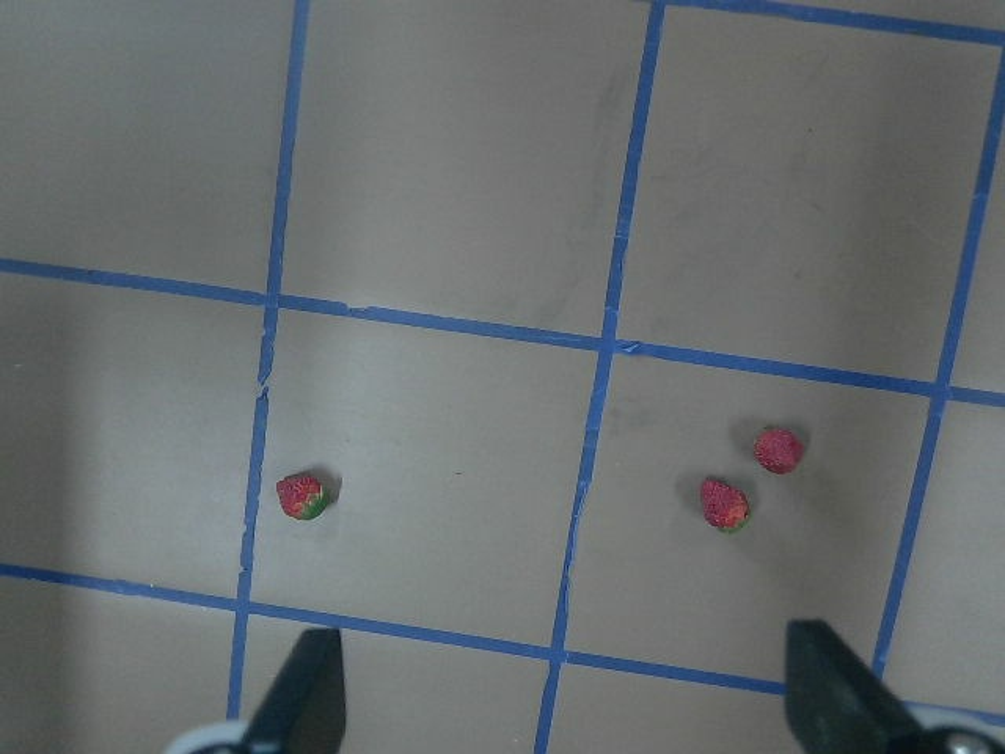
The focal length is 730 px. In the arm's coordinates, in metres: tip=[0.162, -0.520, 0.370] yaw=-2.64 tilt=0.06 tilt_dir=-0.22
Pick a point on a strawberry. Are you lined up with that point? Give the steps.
Strawberry: at (727, 509)
Where the gripper would land: (550, 426)
Offset right in the image ≈ 0.121 m
Offset up in the image ≈ -0.056 m
Image right, in the arm's axes = (cos(yaw), sin(yaw)) = (cos(-2.64), sin(-2.64)) = (-0.877, -0.481)
Image up, in the arm's axes = (-sin(yaw), cos(yaw)) = (0.481, -0.877)
Move = offset right × image right + offset up × image up = 0.121 × (-0.877, -0.481) + (-0.056) × (0.481, -0.877) = (-0.133, -0.009) m
New position = tip + move = (0.162, -0.520) + (-0.133, -0.009) = (0.029, -0.529) m
Length of the move = √((-0.133)² + (-0.009)²) = 0.133 m
Lined up (within 0.02 m)? 0.133 ≥ 0.02, so no
